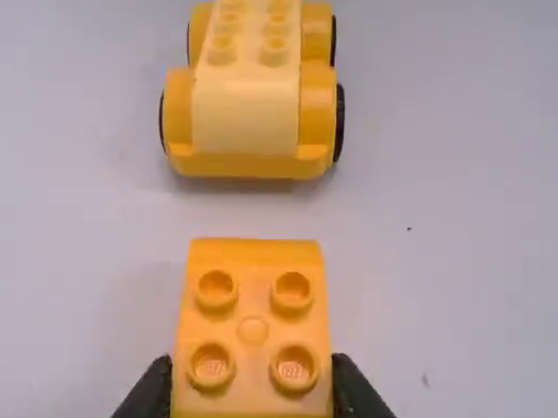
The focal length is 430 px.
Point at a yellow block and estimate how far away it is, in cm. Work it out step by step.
Location: (252, 414)
Edges: (174, 361), (330, 361)
Size in the image = 330 - 174 = 156 px
Real size: about 3.2 cm
Distance from the camera = focal length * real size / size in the image = 430 * 3.2 / 156 = 8.8 cm
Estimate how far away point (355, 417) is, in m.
0.07
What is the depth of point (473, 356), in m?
0.11
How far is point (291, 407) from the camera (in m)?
0.08
